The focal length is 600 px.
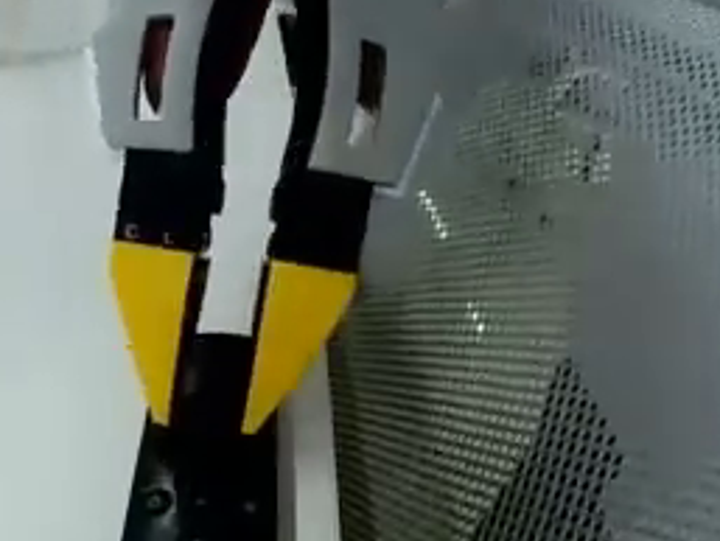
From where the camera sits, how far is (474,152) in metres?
0.233

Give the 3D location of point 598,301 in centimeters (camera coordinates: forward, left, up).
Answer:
(17.4, -7.5, -0.7)

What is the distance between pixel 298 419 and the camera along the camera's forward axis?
0.595ft

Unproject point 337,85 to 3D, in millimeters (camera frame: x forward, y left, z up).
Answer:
(135, 3, 43)

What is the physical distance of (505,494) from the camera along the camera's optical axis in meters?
0.168

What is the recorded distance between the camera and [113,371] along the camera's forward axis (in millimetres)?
185

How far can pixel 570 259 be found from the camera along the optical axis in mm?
188

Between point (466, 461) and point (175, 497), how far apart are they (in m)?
0.095

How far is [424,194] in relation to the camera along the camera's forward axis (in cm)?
24.9

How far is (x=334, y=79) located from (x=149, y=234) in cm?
5.7

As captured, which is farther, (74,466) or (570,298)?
(570,298)

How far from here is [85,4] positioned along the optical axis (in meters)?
0.951

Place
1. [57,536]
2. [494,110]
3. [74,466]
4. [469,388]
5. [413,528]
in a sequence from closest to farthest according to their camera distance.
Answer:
[57,536], [74,466], [413,528], [469,388], [494,110]

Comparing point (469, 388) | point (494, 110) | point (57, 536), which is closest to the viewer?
point (57, 536)

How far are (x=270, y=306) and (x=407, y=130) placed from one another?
0.054m

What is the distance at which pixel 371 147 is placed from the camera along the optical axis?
13.8 centimetres

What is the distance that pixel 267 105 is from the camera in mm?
461

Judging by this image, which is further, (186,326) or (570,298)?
(570,298)

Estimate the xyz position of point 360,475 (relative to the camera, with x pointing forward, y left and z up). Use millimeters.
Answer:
(193, -2, -69)

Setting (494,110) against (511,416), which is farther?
(494,110)

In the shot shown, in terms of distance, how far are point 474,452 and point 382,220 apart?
0.115m

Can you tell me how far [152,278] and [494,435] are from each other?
116mm

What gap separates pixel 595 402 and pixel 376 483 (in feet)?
0.254
